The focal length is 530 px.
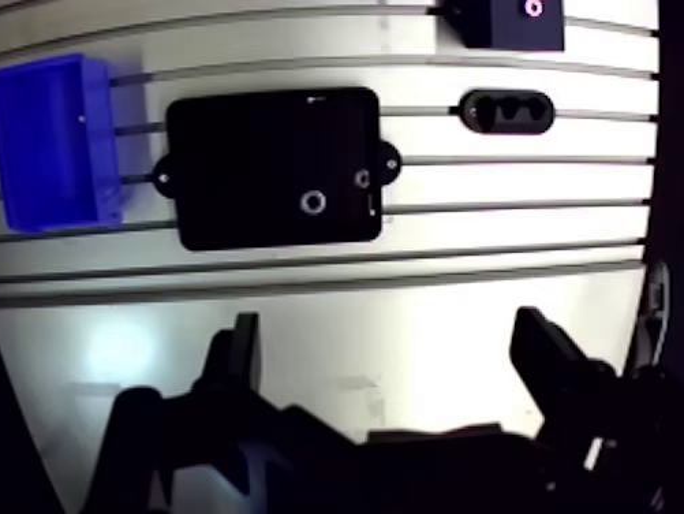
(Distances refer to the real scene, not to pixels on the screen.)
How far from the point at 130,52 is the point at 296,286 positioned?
293mm

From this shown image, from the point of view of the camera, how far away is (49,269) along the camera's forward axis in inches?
20.21

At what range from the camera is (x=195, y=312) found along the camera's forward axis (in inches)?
21.07

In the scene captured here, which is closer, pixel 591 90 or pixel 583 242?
pixel 591 90

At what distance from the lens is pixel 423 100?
493 mm

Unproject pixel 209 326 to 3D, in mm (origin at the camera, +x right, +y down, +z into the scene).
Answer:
(-140, 74, 543)

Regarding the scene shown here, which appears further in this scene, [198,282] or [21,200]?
[198,282]

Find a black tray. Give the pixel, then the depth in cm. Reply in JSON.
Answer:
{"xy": [251, 149], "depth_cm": 48.5}

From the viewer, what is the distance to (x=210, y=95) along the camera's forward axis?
1.548 feet

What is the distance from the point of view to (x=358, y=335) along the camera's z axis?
569mm

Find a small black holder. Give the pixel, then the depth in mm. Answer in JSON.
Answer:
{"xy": [507, 111], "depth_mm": 487}

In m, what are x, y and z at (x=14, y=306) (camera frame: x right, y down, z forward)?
(-0.372, 0.057, 0.511)

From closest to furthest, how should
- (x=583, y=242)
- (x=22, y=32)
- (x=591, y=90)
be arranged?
(x=22, y=32) < (x=591, y=90) < (x=583, y=242)

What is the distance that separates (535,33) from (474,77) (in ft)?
0.295

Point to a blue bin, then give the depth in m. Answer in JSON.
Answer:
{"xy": [49, 141], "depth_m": 0.464}

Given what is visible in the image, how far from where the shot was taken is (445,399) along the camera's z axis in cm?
61.2

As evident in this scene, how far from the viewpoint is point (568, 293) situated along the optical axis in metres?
0.577

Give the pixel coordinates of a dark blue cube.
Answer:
(500, 19)

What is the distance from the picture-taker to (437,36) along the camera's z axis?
1.545 feet

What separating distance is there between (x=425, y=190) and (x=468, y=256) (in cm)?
9.0

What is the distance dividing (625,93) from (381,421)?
0.480 meters
